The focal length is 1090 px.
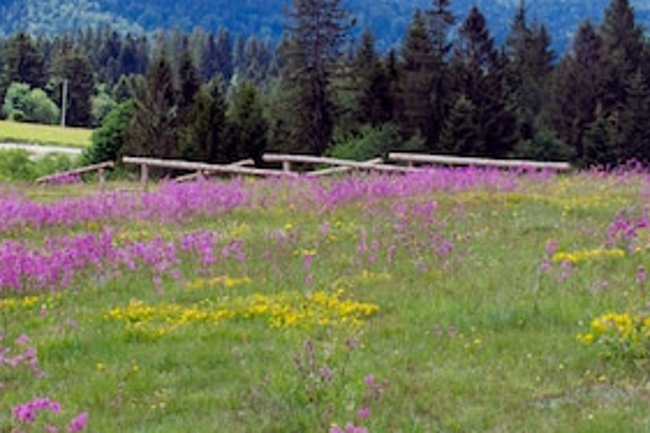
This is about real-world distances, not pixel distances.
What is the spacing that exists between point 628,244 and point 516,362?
16.4ft

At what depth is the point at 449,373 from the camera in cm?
914

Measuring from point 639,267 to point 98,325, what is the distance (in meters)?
6.10

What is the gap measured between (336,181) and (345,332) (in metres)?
11.8

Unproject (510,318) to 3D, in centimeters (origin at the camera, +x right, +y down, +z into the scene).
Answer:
(180, 99, 1082)

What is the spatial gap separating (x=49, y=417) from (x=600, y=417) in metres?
4.14

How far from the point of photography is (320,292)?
12379 mm

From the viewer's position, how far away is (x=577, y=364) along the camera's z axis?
935 centimetres

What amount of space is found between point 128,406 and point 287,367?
1.42 meters

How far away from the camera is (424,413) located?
826 centimetres

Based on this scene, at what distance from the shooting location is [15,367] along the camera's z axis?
10.1 meters

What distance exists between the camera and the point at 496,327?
10.7 m

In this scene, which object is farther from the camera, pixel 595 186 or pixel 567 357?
pixel 595 186

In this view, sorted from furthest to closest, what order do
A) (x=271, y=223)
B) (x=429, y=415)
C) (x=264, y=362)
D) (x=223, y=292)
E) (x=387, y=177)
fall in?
(x=387, y=177) > (x=271, y=223) > (x=223, y=292) > (x=264, y=362) > (x=429, y=415)

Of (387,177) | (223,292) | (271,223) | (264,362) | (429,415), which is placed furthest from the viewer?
(387,177)

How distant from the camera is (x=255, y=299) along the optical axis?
40.3 ft

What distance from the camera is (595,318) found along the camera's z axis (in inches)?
408

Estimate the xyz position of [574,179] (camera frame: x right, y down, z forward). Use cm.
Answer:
(514, -77, 2288)

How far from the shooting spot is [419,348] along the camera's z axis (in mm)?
10004

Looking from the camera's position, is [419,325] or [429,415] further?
[419,325]

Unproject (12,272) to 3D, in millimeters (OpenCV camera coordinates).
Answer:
(-4041, 720, 13991)

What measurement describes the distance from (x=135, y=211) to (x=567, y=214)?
786 cm

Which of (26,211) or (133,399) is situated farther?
(26,211)
